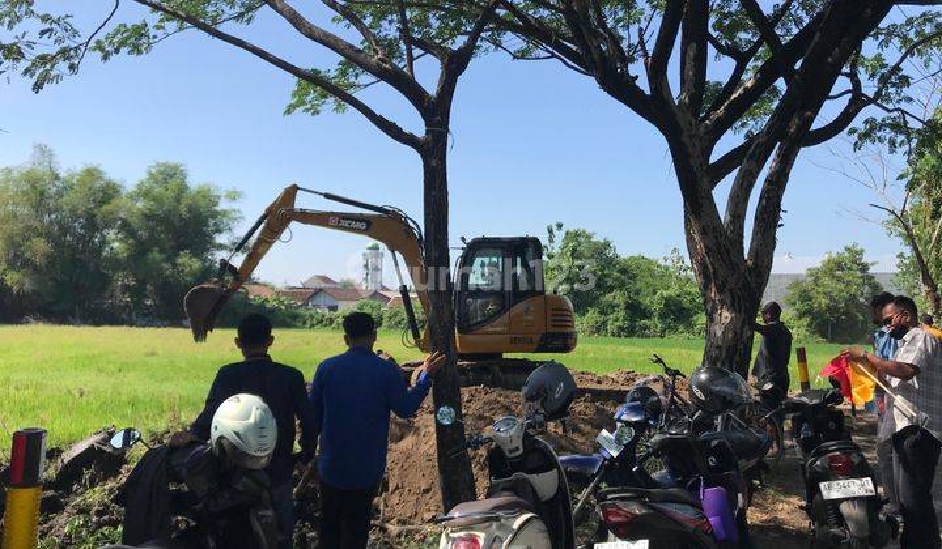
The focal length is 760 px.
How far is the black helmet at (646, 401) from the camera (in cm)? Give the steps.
Edge pixels: (629, 391), (663, 411)
Physical span ≈ 26.0 cm
Span in the image = sqrt((663 - 629)^2 + (411 - 391)^2) = 39 px
Depth = focal length * physical span / span in the image = 760 * 26.0 / 39 = 506.7 cm
